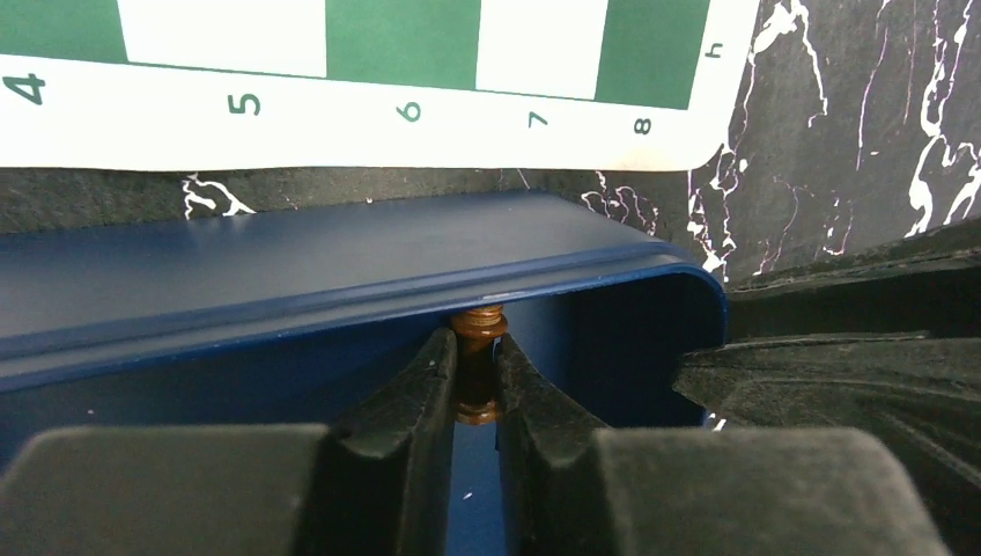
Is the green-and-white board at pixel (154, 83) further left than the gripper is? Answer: Yes
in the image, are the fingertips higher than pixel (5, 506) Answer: Yes
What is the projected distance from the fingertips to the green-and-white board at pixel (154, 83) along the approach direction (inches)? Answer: 0.5 in
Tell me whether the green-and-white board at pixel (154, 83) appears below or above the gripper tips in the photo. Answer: Above
